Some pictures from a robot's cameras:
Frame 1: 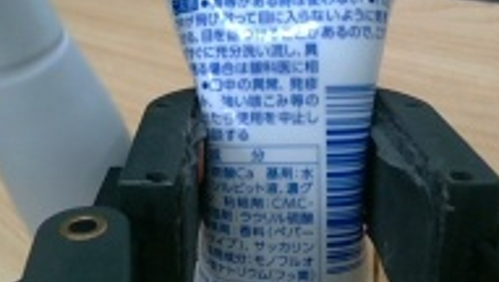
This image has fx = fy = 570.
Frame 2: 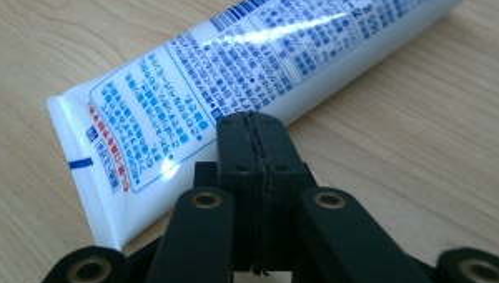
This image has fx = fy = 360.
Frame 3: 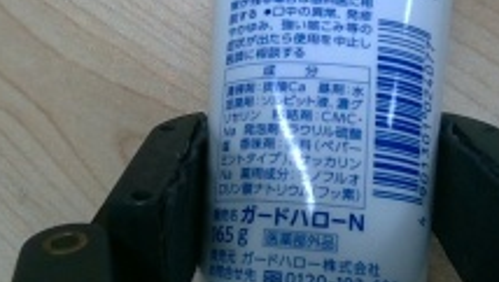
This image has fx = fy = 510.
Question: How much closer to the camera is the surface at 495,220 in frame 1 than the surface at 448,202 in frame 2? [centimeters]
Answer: 4.7 cm

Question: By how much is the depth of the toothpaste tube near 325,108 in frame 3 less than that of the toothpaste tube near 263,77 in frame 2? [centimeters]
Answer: 3.1 cm

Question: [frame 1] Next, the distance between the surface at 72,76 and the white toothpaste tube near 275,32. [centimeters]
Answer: approximately 3.1 cm

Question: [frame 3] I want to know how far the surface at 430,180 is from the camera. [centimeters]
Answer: approximately 8.3 cm

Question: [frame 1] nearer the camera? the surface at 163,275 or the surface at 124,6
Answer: the surface at 163,275

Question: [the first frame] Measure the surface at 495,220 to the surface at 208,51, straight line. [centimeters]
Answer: approximately 4.8 cm

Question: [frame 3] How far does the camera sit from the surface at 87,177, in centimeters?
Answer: approximately 12.1 cm

